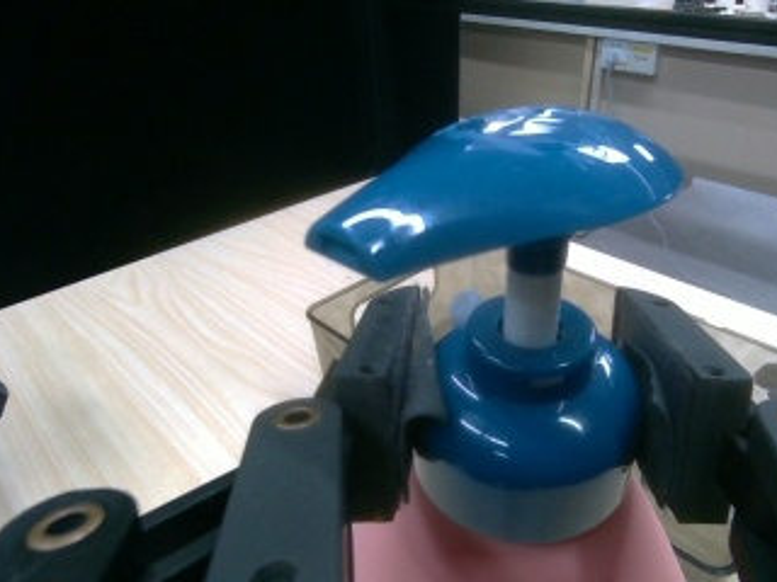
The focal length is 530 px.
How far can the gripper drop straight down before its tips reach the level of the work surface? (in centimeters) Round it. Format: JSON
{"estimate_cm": 20}

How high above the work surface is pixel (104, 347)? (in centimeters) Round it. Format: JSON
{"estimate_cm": 0}

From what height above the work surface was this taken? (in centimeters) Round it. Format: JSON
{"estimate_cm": 27}

